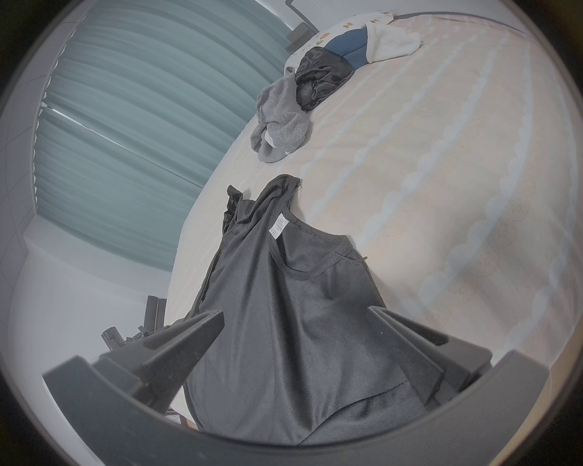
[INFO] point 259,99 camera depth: 29.7 cm.
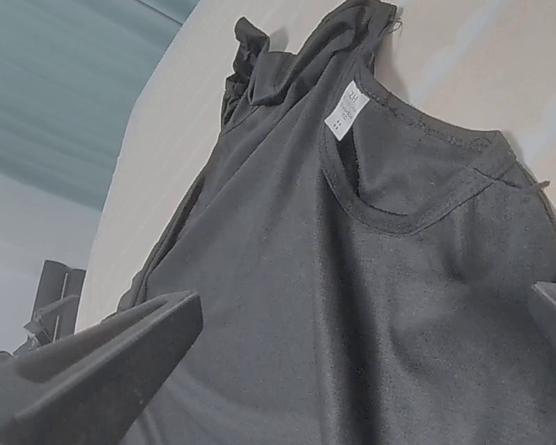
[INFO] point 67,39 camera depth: 151.6 cm.
